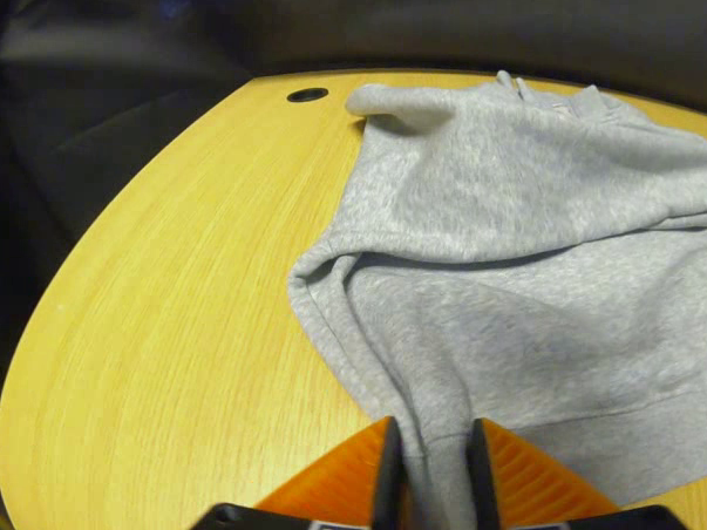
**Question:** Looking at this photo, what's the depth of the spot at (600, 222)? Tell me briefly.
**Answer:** Looks like 18.9 cm.

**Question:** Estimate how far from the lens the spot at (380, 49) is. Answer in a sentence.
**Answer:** It's 47.4 cm away.

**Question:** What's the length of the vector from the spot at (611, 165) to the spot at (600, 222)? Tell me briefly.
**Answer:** Looks like 4.8 cm.

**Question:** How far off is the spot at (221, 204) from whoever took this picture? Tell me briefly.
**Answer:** 28.3 cm.

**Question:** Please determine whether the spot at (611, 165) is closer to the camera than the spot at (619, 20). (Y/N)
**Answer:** Y

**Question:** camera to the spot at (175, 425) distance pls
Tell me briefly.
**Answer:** Somewhere near 15.8 cm.

